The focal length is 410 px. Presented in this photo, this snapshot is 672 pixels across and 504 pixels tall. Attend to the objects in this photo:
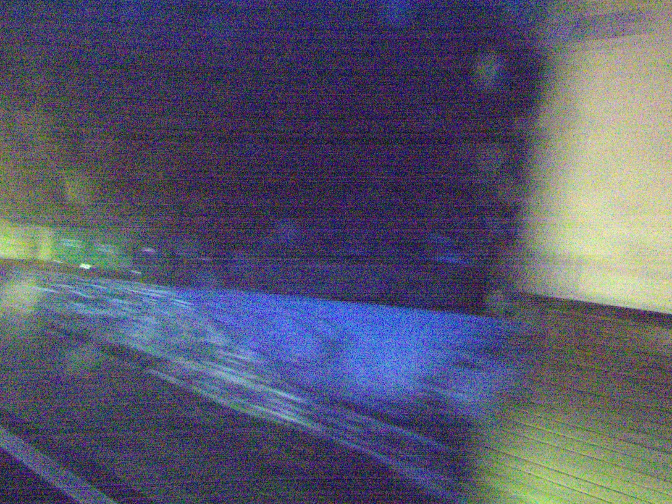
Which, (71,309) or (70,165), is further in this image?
(70,165)

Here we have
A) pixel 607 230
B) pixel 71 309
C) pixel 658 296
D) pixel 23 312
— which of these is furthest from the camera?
pixel 71 309

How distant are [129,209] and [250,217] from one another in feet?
13.7

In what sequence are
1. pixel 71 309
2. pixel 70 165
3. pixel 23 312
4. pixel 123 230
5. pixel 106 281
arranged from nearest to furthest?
pixel 23 312, pixel 71 309, pixel 106 281, pixel 123 230, pixel 70 165

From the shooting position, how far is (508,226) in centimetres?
1391

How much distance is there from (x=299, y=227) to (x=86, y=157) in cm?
1016

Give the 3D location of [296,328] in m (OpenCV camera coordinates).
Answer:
(-0.74, 1.40, 7.91)

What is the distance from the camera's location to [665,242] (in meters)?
2.95

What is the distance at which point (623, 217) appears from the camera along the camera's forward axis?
3122 mm

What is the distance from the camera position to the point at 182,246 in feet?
47.6

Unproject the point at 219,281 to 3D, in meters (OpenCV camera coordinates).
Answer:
(-3.65, 0.90, 13.32)

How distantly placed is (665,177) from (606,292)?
0.92 m

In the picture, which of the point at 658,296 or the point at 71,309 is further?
the point at 71,309

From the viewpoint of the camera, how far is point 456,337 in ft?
27.3

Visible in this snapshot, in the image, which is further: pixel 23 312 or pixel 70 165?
pixel 70 165

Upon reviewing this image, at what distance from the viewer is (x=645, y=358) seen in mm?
1943

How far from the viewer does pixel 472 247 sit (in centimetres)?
1396

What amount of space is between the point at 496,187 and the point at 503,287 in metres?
4.68

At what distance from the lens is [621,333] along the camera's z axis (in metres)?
2.01

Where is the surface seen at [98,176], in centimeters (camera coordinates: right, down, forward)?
(-853, -261, 1557)

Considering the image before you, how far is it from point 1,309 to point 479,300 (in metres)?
11.7

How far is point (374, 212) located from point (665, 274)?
42.6ft

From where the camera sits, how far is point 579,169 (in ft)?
10.7
